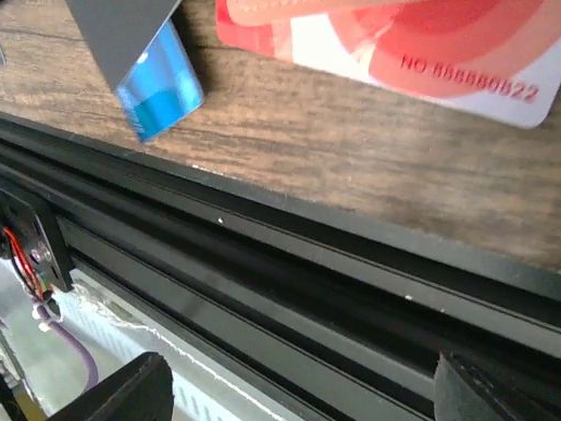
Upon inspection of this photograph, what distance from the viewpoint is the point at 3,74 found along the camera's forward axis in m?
0.23

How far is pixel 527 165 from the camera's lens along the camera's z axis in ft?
0.27

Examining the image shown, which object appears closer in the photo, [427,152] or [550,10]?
[550,10]

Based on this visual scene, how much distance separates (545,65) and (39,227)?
0.933 feet

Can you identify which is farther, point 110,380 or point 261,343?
point 261,343

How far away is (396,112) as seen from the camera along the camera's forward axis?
95 millimetres

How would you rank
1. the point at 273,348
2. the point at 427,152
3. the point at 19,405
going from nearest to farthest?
the point at 427,152 → the point at 273,348 → the point at 19,405

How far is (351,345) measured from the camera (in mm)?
135

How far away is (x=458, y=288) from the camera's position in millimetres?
123

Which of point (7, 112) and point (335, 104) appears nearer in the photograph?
point (335, 104)

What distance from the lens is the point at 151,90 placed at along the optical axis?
136 millimetres

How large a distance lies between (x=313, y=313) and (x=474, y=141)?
0.08 meters

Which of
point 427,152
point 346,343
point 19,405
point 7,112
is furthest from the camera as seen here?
point 19,405

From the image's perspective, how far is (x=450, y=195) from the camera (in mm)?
94

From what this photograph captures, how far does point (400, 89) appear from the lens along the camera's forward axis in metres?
0.09

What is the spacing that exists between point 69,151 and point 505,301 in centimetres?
25.5

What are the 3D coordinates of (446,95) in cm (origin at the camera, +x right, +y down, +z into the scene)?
(3.4, -2.3, 8.6)

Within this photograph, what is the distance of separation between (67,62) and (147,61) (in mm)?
73

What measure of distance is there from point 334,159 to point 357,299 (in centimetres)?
5.9

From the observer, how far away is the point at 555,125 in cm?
7.5

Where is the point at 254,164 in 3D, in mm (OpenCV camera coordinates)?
(-8, -14, 133)

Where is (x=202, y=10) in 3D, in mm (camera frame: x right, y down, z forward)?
(-22, -56, 121)

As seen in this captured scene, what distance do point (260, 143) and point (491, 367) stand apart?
0.305 ft
